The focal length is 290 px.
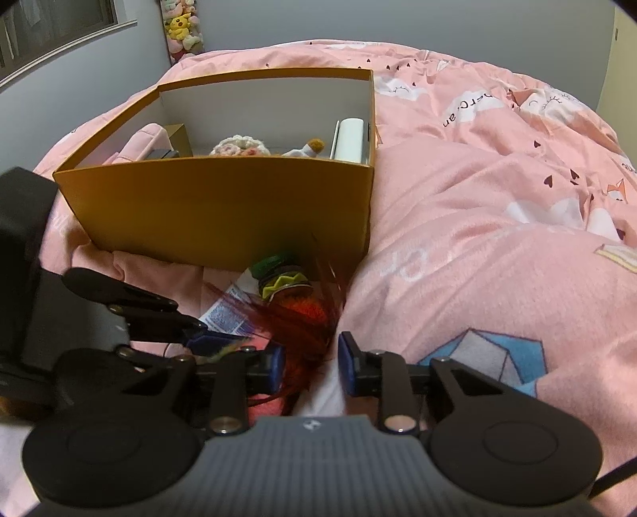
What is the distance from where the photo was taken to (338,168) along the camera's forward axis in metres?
0.164

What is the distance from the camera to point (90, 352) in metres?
0.116

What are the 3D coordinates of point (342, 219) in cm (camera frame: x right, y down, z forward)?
(1.9, -3.2, 19.4)

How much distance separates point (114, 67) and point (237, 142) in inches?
74.71

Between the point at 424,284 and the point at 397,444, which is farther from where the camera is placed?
the point at 424,284

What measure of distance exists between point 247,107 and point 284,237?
0.238m

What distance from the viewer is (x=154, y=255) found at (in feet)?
0.886

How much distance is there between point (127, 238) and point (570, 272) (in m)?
0.336

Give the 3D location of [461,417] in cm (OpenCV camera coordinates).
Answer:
(3.2, 3.3, 5.4)

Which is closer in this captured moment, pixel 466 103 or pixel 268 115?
pixel 268 115

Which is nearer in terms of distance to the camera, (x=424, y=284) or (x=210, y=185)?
(x=424, y=284)

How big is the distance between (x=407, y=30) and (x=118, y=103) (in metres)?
1.925

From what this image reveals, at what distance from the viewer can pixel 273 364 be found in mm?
95

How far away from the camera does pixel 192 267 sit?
0.271m

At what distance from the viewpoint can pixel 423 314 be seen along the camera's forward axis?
0.132m

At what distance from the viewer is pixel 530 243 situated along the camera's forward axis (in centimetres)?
11.0

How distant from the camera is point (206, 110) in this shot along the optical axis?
1.165 ft

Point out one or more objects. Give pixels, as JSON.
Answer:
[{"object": "pink quilt", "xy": [498, 222]}]
